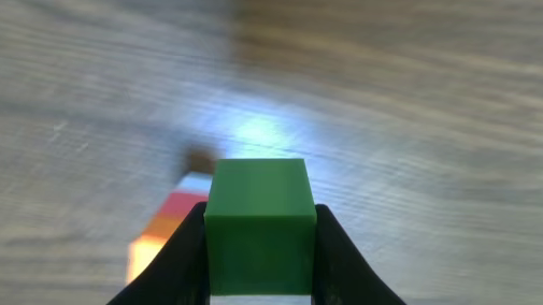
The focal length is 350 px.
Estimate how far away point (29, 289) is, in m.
0.259
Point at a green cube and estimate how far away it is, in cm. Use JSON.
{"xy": [261, 218], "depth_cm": 8.2}
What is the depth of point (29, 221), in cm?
24.5
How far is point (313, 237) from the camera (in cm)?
7.9
